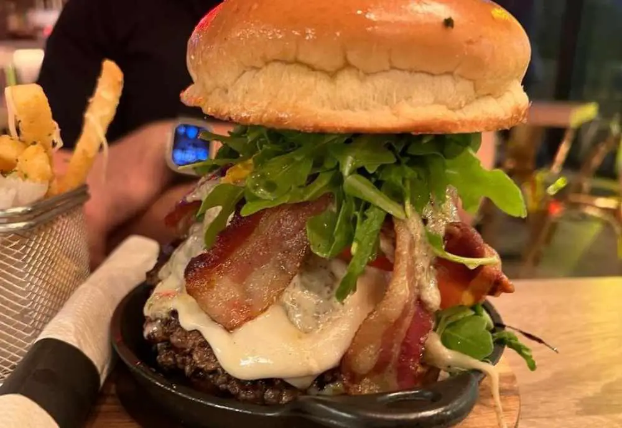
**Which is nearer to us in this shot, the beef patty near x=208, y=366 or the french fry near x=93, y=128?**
beef patty

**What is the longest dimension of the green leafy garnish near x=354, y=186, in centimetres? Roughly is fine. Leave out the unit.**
10

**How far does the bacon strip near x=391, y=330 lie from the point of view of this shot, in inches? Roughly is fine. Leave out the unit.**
12

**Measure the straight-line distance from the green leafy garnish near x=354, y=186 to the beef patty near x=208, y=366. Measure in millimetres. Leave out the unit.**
72

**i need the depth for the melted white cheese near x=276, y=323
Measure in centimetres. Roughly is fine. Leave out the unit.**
31

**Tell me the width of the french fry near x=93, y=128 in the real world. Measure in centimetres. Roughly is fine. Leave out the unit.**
1

